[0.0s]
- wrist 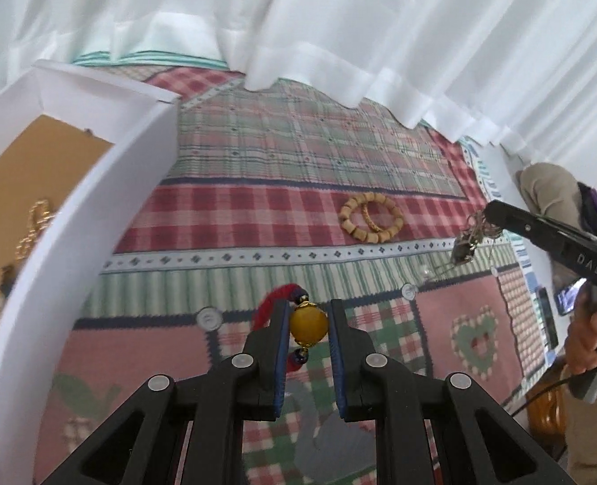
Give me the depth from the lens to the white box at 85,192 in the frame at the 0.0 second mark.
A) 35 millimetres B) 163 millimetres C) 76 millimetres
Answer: B) 163 millimetres
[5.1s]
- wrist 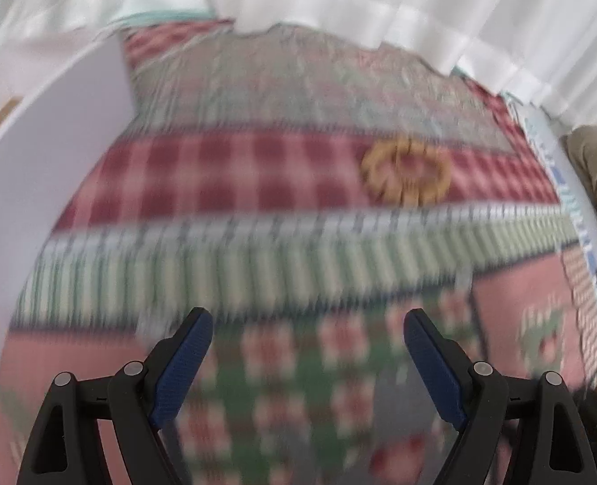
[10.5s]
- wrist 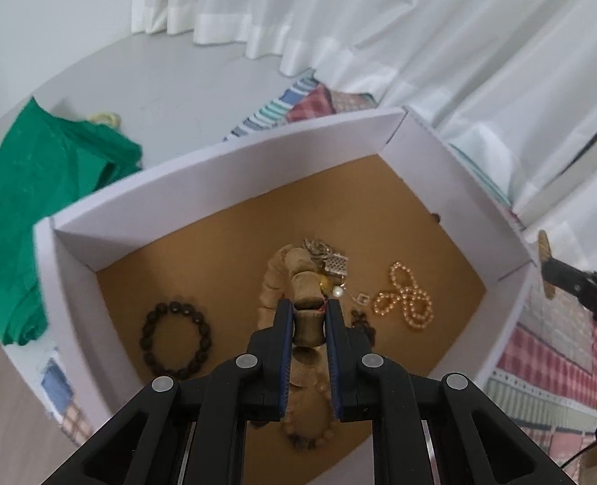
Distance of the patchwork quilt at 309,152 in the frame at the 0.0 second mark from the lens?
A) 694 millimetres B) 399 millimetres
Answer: B) 399 millimetres
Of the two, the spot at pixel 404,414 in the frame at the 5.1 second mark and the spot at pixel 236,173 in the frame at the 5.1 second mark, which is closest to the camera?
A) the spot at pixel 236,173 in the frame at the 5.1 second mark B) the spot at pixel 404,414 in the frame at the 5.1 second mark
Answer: B) the spot at pixel 404,414 in the frame at the 5.1 second mark
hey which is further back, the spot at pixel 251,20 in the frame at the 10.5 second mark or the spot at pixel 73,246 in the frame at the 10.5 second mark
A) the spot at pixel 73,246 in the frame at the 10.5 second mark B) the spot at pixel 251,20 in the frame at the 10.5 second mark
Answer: B) the spot at pixel 251,20 in the frame at the 10.5 second mark
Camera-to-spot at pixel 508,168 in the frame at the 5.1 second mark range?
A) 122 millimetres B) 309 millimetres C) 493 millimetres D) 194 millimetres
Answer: B) 309 millimetres
